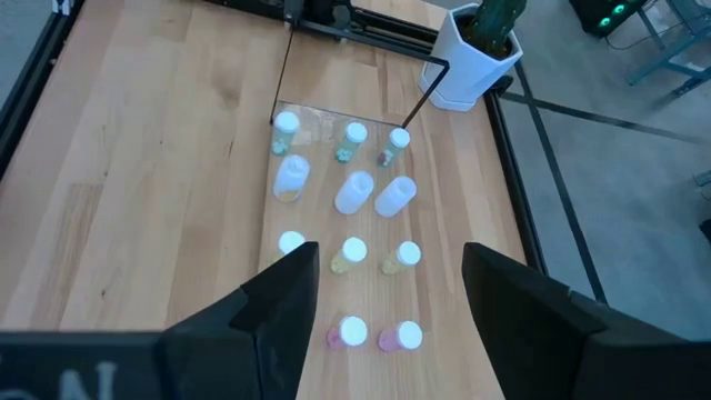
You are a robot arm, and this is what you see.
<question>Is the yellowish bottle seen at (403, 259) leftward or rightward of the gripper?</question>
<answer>Right</answer>
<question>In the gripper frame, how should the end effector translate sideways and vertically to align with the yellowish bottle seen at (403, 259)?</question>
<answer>0.042 m right / 0.148 m down</answer>
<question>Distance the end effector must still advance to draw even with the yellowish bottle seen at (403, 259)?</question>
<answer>0.254 m</answer>
